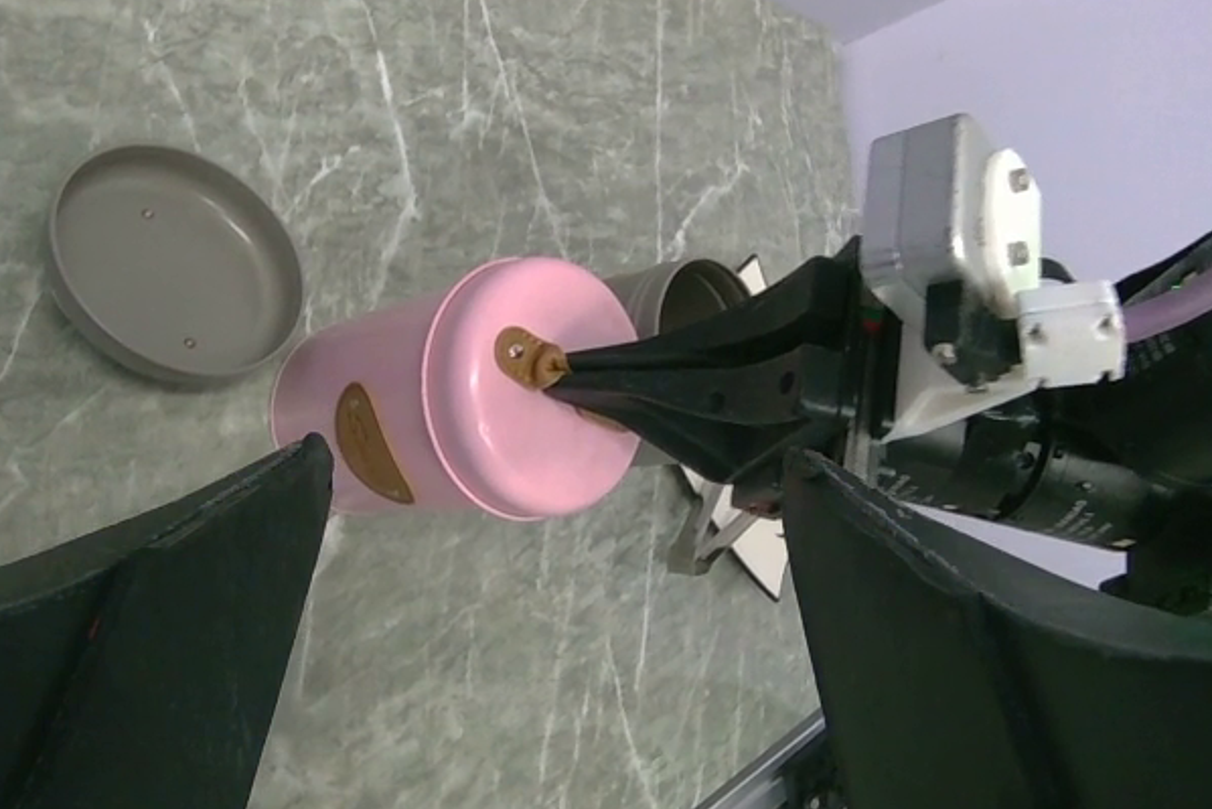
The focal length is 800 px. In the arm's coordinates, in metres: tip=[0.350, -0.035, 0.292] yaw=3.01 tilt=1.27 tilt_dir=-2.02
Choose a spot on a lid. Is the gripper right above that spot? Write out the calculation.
Lid: pixel (527, 459)
Where the gripper would land: (121, 521)
Gap right in the image ≈ 0.095 m
Gap up in the image ≈ 0.023 m
Image right, in the arm's axes = (cos(yaw), sin(yaw)) = (cos(3.01), sin(3.01)) = (-0.991, 0.131)
Image up, in the arm's axes = (-sin(yaw), cos(yaw)) = (-0.131, -0.991)
Move = gap right × image right + gap up × image up = 0.095 × (-0.991, 0.131) + 0.023 × (-0.131, -0.991) = (-0.097, -0.010) m
New position = tip + move = (0.350, -0.035) + (-0.097, -0.010) = (0.253, -0.045) m
Distance to move = √((-0.097)² + (-0.010)²) = 0.098 m
Lined up (within 0.02 m)? 0.098 ≥ 0.02, so no
